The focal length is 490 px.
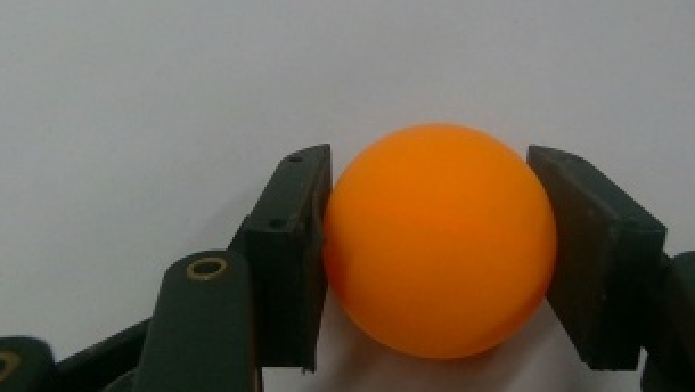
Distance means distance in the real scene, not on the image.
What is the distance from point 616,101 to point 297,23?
9.2 centimetres

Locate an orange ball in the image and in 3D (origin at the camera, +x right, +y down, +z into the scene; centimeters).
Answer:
[440, 240], at (1.3, 0.6, 6.7)

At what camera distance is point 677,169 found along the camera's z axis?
0.366 ft

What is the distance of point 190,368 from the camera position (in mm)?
53

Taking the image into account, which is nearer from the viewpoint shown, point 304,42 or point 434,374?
point 434,374

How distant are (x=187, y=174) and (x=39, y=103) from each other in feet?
0.173

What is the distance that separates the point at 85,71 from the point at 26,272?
0.061m

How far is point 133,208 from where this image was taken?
121 mm

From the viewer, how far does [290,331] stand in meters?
0.073

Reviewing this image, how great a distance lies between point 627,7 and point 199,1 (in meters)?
0.130

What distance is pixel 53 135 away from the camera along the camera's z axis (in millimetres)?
135

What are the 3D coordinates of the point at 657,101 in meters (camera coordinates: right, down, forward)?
(0.080, -0.024, 0.121)

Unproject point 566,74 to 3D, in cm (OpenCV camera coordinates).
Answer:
(5.9, -3.3, 12.8)

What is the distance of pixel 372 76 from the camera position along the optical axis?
0.439 ft

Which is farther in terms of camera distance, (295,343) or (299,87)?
(299,87)

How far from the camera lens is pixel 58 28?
0.155 meters

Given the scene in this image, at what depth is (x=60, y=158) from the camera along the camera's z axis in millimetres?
131
